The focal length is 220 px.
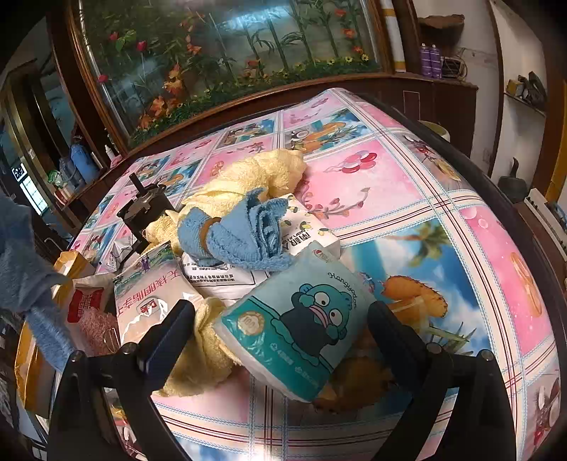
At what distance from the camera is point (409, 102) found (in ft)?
2.995

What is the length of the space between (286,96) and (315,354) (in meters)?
1.239

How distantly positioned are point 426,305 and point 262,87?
1295mm

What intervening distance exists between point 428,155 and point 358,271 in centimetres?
16.1

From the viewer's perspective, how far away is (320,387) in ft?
0.261

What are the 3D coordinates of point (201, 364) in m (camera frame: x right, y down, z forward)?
(-0.043, 0.068, 0.100)

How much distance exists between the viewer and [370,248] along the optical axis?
15.4cm

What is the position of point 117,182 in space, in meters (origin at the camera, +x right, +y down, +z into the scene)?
(-0.492, -0.178, 0.508)

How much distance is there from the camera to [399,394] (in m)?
0.084

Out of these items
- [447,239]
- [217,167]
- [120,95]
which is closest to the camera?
[447,239]

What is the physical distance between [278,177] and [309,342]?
0.151 m

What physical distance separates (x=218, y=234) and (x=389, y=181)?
0.161 metres

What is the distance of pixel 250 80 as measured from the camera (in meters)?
0.994

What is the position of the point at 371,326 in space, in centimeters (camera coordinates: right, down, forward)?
(4.7, 4.4, 10.0)

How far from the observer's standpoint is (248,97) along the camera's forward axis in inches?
39.77

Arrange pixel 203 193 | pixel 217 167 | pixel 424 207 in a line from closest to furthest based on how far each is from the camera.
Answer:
pixel 424 207
pixel 203 193
pixel 217 167

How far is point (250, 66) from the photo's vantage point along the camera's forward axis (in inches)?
37.09

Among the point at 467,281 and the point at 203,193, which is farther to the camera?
the point at 203,193

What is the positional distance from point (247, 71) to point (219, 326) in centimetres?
133.8

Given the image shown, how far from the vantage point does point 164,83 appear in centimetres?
91.7

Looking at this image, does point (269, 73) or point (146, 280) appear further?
point (269, 73)

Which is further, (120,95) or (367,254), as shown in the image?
(120,95)

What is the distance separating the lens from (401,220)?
156 mm
